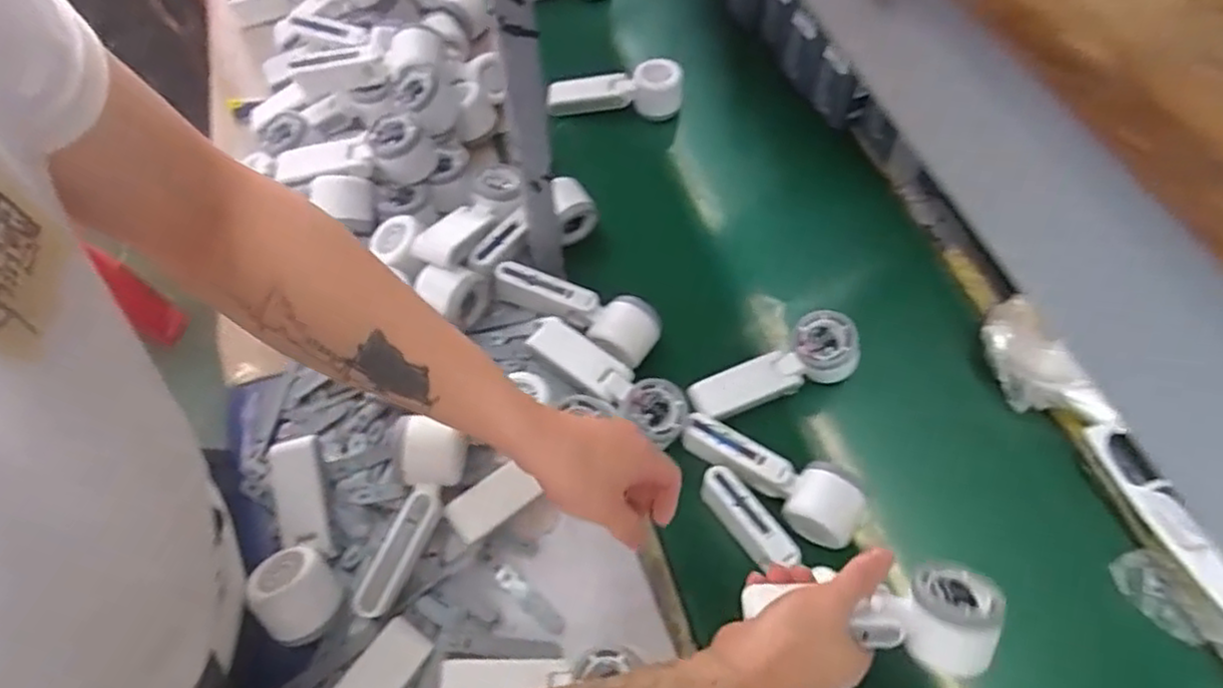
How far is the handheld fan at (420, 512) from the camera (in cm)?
59.1
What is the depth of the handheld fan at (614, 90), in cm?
90.0
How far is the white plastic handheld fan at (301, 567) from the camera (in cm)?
58.7
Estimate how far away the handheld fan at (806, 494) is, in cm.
62.4
